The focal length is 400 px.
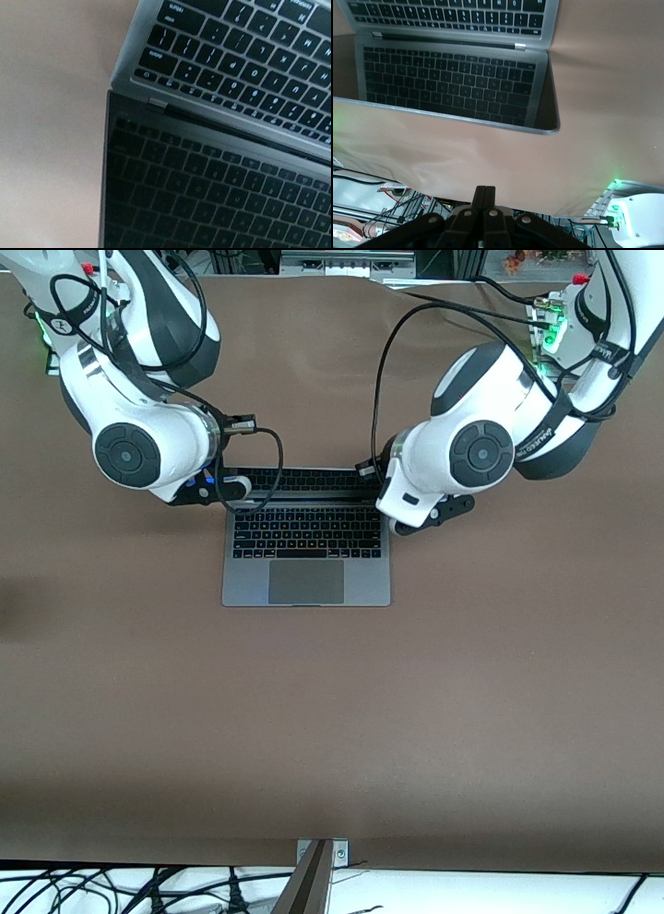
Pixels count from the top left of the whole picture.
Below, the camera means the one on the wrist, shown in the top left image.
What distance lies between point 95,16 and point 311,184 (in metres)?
0.207

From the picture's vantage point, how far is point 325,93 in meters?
0.321

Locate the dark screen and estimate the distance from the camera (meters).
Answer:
[239, 218], 0.216 meters

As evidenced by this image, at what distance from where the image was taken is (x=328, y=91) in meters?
0.321

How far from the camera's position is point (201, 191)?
0.229 meters

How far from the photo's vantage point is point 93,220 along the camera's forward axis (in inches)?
15.87

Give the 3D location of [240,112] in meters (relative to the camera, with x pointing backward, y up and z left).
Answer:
(-0.328, 0.010, -0.061)

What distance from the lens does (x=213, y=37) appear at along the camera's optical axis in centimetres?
29.1

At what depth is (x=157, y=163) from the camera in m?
0.239

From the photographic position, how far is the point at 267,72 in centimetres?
31.0

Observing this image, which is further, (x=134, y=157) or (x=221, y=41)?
(x=221, y=41)

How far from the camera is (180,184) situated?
22.6cm

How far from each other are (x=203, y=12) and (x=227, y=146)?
10.1 cm

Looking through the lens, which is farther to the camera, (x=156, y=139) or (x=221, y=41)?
(x=221, y=41)

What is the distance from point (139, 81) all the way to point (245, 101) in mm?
87

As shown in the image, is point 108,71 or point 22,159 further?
point 22,159

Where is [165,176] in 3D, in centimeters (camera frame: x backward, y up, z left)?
(-22.8, -3.0, 0.0)

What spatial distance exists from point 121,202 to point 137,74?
0.143 m
